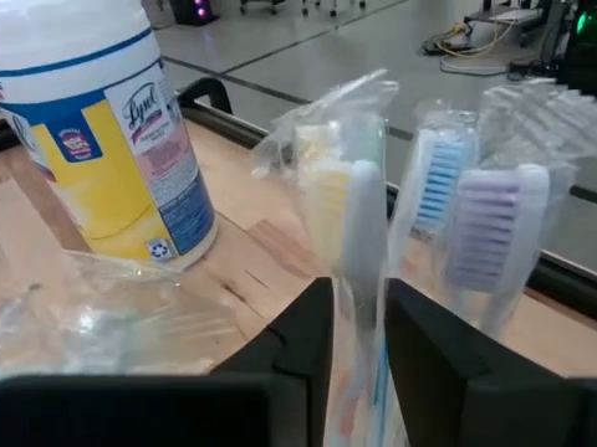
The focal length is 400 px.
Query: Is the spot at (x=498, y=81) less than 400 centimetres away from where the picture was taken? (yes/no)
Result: Yes
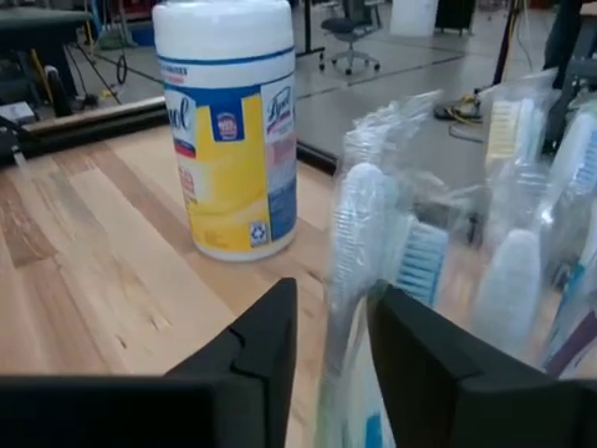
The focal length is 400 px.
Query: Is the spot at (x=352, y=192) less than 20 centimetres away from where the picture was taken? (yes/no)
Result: Yes
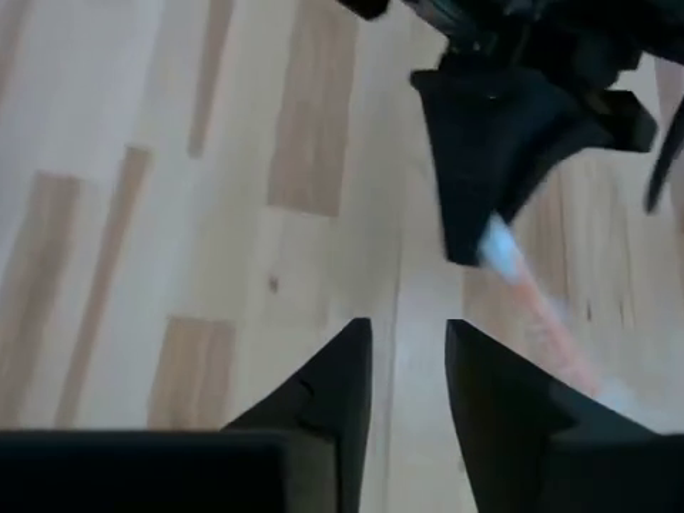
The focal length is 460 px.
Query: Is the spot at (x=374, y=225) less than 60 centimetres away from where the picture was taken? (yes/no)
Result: Yes
